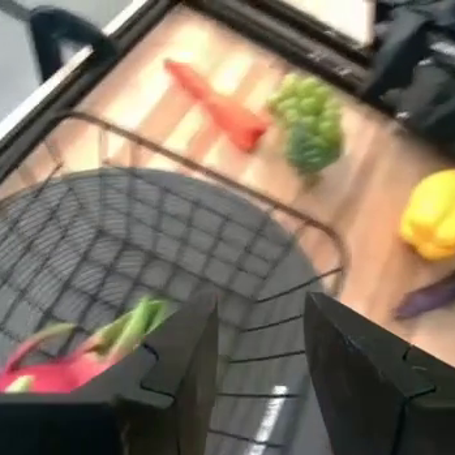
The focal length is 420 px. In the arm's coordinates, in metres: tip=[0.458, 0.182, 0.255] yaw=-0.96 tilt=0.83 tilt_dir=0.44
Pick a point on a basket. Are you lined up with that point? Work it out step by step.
Basket: at (112, 223)
Where the gripper would land if it went straight down: (185, 406)
Offset right in the picture ≈ -0.073 m
Offset up in the picture ≈ 0.155 m
Picture right, in the arm's axes = (cos(yaw), sin(yaw)) = (cos(-0.96), sin(-0.96)) = (0.574, -0.819)
Picture up, in the arm's axes = (-sin(yaw), cos(yaw)) = (0.819, 0.574)
Move = offset right × picture right + offset up × picture up = -0.073 × (0.574, -0.819) + 0.155 × (0.819, 0.574) = (0.085, 0.149) m
Target = tip + move = (0.458, 0.182) + (0.085, 0.149) = (0.543, 0.331) m
Distance to move = √(0.085² + 0.149²) = 0.172 m
Lined up (within 0.02 m)? 0.172 ≥ 0.02, so no
